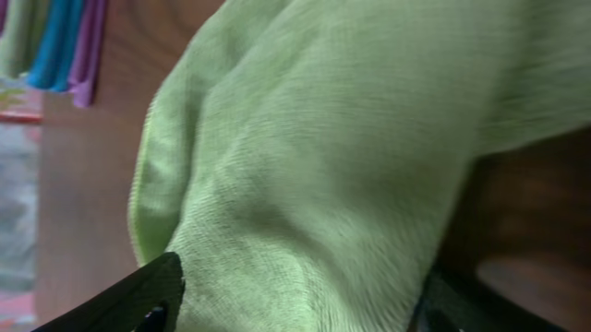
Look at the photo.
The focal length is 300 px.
Prompt: If x were measured rightward from the left edge, which of the purple cloth located at x=85, y=65 and the image centre would have the higher x, the centre or the object?
Response: the centre

Prompt: Starting from the centre of the picture, which direction leads away from the purple cloth located at x=85, y=65, left or right?
Response: right

